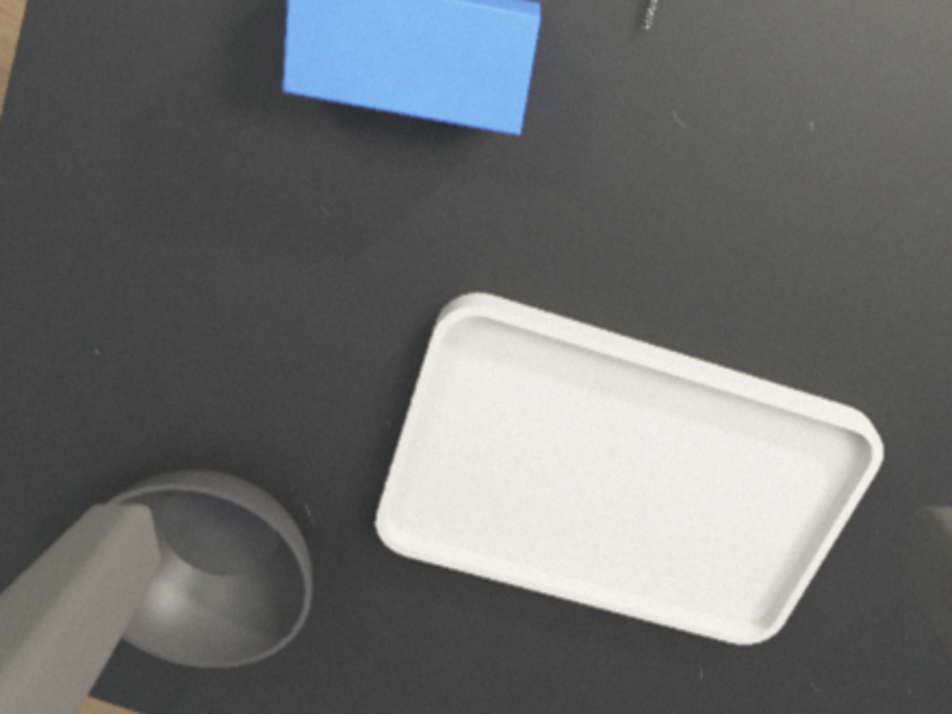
- In the image from the wrist camera, what shift lines the gripper up on the bolt at (653, 1) (cm)? Just the number. Use signs: + is right and up.
= (+5.0, +3.3)
- How much space is there between your fingertips and the spot at (770, 528) (cm)? Just the number.
= 43.5
- Does the end effector have to travel left to line up with the block at (408, 46)?
= yes
- fingertips to the tray at (619, 472), forward component along the tool axis only (cm)? Just the number.
= 34.4
- How far are the tips of the gripper jaws from the spot at (367, 465) (cm)? Just the number.
= 40.7
- how much left or right till im lined up with the tray at (619, 472)
Give it in cm. Just the number. Count right as positive.
= +4.6
